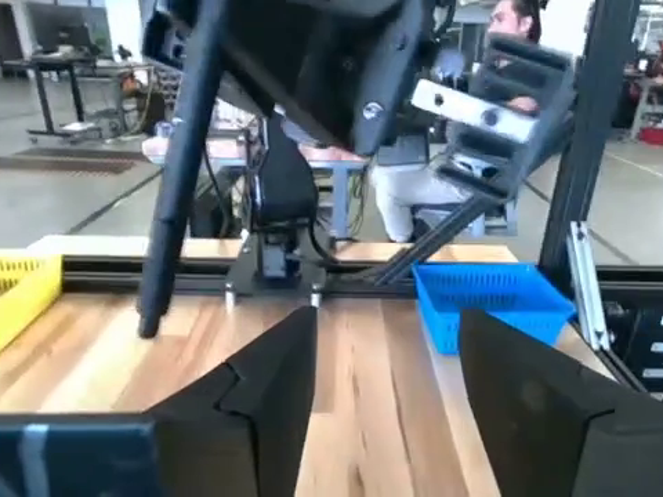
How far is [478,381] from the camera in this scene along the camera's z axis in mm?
90

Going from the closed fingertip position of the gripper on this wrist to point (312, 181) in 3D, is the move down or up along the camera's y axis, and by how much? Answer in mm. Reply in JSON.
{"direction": "up", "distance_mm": 101}

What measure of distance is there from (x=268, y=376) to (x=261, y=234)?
1.631 ft

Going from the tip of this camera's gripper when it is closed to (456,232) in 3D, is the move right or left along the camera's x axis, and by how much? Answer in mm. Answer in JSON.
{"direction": "right", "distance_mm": 136}

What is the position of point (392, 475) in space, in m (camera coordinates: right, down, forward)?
(0.047, 0.174, 0.337)

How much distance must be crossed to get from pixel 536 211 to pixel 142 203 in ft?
9.660

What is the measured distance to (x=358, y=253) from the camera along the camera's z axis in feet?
2.207

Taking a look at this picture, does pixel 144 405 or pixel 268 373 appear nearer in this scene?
pixel 268 373

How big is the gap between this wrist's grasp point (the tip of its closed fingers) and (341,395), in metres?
0.330

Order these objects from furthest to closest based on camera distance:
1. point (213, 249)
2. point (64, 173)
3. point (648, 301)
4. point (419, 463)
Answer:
point (64, 173), point (213, 249), point (648, 301), point (419, 463)

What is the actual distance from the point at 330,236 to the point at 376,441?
38.0 centimetres

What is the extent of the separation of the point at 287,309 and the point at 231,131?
126.8 cm

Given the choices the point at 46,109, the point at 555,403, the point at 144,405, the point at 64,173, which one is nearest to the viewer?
the point at 555,403

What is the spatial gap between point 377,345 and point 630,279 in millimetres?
380

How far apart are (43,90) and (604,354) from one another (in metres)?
6.053

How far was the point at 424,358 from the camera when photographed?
467mm

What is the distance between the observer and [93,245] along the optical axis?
0.699 metres

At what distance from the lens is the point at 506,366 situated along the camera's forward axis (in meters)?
0.078

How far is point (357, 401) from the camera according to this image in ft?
1.348

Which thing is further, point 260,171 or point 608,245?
point 608,245

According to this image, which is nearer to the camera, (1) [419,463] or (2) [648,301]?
(1) [419,463]

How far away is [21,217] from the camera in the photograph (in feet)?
10.395

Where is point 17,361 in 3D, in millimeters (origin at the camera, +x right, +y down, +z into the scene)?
(-316, 114, 462)

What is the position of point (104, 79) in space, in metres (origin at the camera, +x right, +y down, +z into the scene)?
(-2.559, -1.909, 5.169)

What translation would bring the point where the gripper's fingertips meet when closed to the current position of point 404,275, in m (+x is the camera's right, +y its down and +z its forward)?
(0.079, 0.015, 0.474)

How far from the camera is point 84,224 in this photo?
10.049 feet

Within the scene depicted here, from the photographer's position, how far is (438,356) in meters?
0.469
